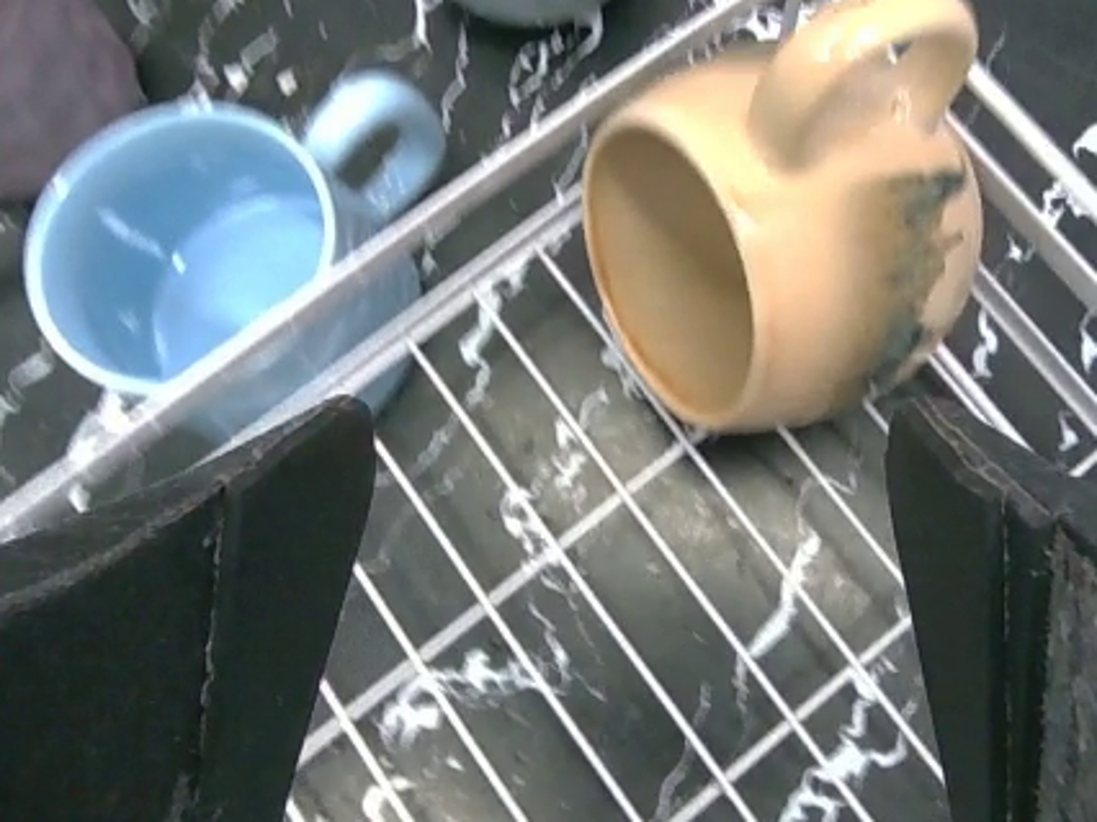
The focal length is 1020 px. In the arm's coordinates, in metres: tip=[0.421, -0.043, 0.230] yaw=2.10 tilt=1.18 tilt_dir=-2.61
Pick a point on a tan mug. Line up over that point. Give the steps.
Tan mug: at (784, 207)
Spot straight below the gripper: (650, 532)
Gap right in the image ~ 0.031 m
Gap up in the image ~ 0.059 m
Image right, in the arm's axes = (cos(yaw), sin(yaw)) = (cos(2.10), sin(2.10)) = (-0.505, 0.863)
Image up, in the arm's axes = (-sin(yaw), cos(yaw)) = (-0.863, -0.505)
Move = gap right * image right + gap up * image up = 0.031 * (-0.505, 0.863) + 0.059 * (-0.863, -0.505) = (-0.067, -0.003) m
New position = tip + move = (0.421, -0.043) + (-0.067, -0.003) = (0.354, -0.046) m
Length of the move = sqrt((-0.067)**2 + (-0.003)**2) = 0.067 m
Lined up already (within 0.02 m)? 0.067 >= 0.02, so no
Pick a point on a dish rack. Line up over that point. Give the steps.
Dish rack: at (511, 323)
Spot straight below the gripper: (650, 532)
Gap right in the image ~ -0.052 m
Gap up in the image ~ 0.077 m
Image right, in the arm's axes = (cos(yaw), sin(yaw)) = (cos(2.10), sin(2.10)) = (-0.505, 0.863)
Image up, in the arm's axes = (-sin(yaw), cos(yaw)) = (-0.863, -0.505)
Move = gap right * image right + gap up * image up = -0.052 * (-0.505, 0.863) + 0.077 * (-0.863, -0.505) = (-0.040, -0.084) m
New position = tip + move = (0.421, -0.043) + (-0.040, -0.084) = (0.381, -0.127) m
Length of the move = sqrt((-0.040)**2 + (-0.084)**2) = 0.093 m
Lined up already (within 0.02 m)? 0.093 >= 0.02, so no
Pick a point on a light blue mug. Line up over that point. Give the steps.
Light blue mug: at (189, 215)
Spot straight below the gripper: (650, 532)
Gap right in the image ~ -0.165 m
Gap up in the image ~ 0.108 m
Image right, in the arm's axes = (cos(yaw), sin(yaw)) = (cos(2.10), sin(2.10)) = (-0.505, 0.863)
Image up, in the arm's axes = (-sin(yaw), cos(yaw)) = (-0.863, -0.505)
Move = gap right * image right + gap up * image up = -0.165 * (-0.505, 0.863) + 0.108 * (-0.863, -0.505) = (-0.010, -0.197) m
New position = tip + move = (0.421, -0.043) + (-0.010, -0.197) = (0.411, -0.240) m
Length of the move = sqrt((-0.010)**2 + (-0.197)**2) = 0.197 m
Lined up already (within 0.02 m)? 0.197 >= 0.02, so no
